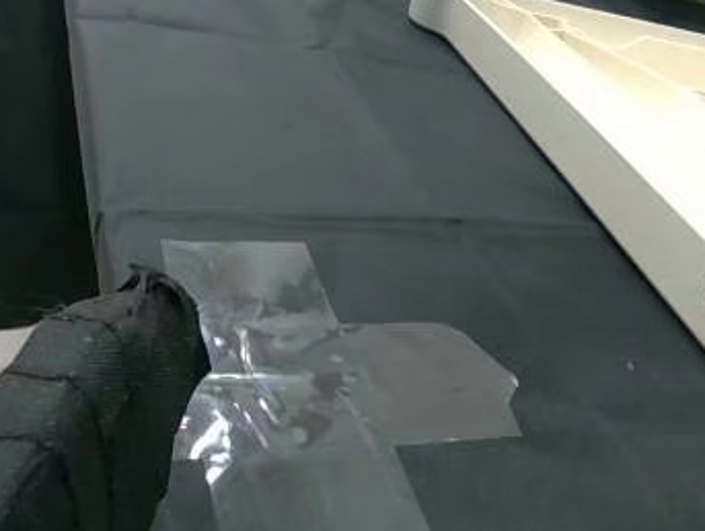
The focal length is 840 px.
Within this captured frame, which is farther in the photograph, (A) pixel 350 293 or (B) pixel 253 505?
(A) pixel 350 293

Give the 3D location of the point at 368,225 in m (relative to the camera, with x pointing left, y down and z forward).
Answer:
(-0.007, -0.018, 0.361)

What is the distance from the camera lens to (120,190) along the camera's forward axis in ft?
1.11

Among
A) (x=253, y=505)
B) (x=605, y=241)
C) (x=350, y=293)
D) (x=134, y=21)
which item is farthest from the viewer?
(x=134, y=21)

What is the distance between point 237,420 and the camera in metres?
0.25

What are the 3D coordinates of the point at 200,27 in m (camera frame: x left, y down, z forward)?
(0.091, -0.144, 0.507)

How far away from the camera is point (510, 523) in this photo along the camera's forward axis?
0.24 meters

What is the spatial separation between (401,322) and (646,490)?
101mm

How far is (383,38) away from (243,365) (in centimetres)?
37.0

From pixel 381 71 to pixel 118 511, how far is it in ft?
1.54

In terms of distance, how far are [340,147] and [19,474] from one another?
36.0cm

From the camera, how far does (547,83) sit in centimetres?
48.2

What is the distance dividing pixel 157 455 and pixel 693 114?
50.7cm

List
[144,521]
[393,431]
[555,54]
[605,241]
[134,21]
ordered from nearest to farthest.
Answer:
[144,521], [393,431], [605,241], [134,21], [555,54]

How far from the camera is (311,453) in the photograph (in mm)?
243

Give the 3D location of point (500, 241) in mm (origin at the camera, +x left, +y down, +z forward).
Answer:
(-67, -11, 379)

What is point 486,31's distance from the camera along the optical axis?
0.56 metres

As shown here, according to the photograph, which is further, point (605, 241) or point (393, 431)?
point (605, 241)

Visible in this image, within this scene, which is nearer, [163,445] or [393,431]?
[163,445]

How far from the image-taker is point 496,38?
546mm

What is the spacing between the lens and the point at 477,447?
0.858 ft

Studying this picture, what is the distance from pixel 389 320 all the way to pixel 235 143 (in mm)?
135

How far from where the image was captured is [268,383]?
0.27 metres
